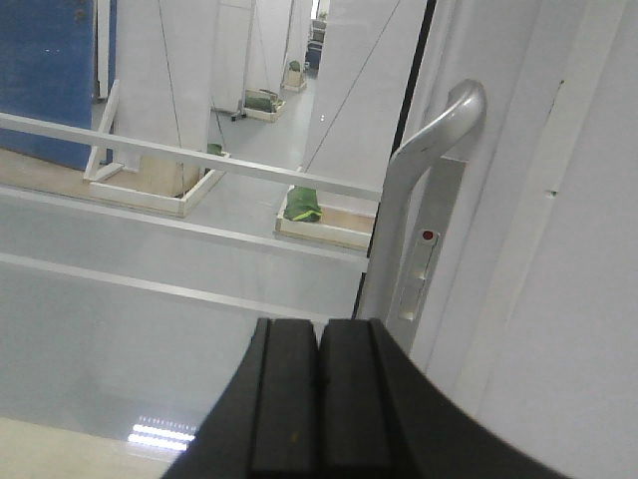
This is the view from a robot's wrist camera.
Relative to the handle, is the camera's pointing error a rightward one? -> no
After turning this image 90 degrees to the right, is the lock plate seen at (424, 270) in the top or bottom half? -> bottom
